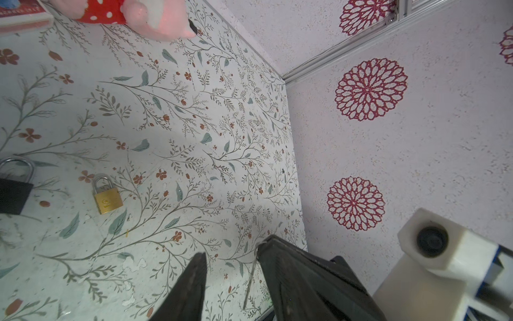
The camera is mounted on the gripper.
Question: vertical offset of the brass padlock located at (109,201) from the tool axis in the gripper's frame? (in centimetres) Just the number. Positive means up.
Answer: -5.6

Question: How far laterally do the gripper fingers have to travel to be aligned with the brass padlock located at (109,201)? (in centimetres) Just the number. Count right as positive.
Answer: -16.1

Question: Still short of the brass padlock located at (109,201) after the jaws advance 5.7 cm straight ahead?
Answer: yes

